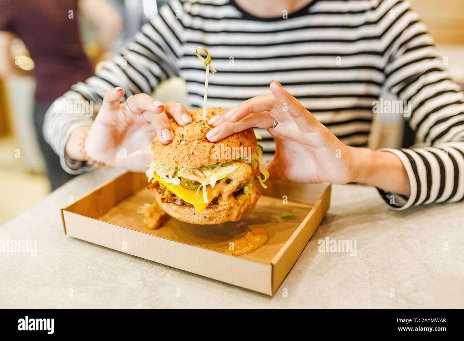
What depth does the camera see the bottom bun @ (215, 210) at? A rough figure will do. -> 546 millimetres.
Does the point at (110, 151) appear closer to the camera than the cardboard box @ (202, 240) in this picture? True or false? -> False.
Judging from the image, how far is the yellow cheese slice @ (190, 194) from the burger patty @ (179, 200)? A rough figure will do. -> 14 millimetres.
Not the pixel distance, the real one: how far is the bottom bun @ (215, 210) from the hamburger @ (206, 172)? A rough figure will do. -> 41 millimetres.
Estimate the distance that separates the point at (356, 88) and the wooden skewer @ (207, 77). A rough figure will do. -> 308 millimetres.
